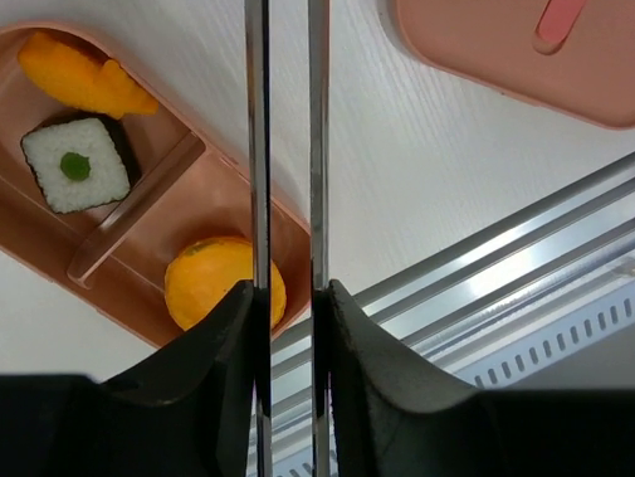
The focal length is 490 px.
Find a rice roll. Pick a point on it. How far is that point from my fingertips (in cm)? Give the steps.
Where the fingertips would meet: at (288, 292), depth ≈ 14.9 cm
Rice roll: at (82, 161), depth ≈ 22.5 cm
Forward = object depth - fingertip depth = 22.5 - 14.9 = 7.6 cm
Right of the fingertips ≈ -9.4 cm
Down from the fingertips ≈ -5.0 cm
Distance = sqrt(forward^2 + right^2 + down^2) = sqrt(7.6^2 + (-9.4)^2 + (-5.0)^2) = 13.1 cm
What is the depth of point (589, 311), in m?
0.351
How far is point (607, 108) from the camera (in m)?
0.282
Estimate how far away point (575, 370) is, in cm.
37.7
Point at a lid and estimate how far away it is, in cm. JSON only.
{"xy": [560, 16], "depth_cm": 25.4}
